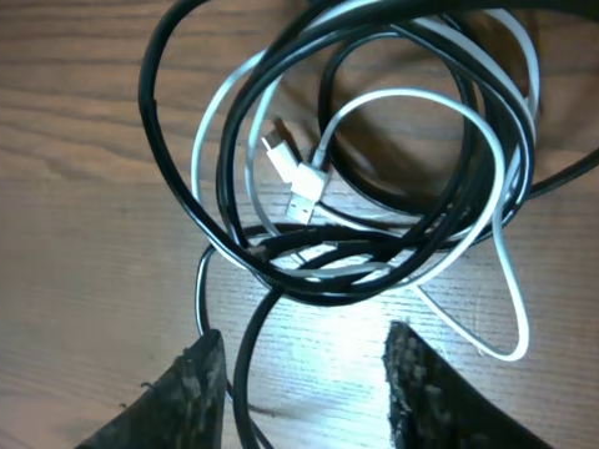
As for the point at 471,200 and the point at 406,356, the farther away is the point at 471,200.
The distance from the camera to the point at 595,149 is 153 millimeters.
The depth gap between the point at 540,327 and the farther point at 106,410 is 119 millimeters.
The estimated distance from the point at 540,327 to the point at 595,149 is 82 millimeters.
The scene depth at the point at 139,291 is 247 millimeters.
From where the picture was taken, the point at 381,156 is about 176 millimeters away.
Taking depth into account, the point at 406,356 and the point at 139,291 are 200 millimeters apart.
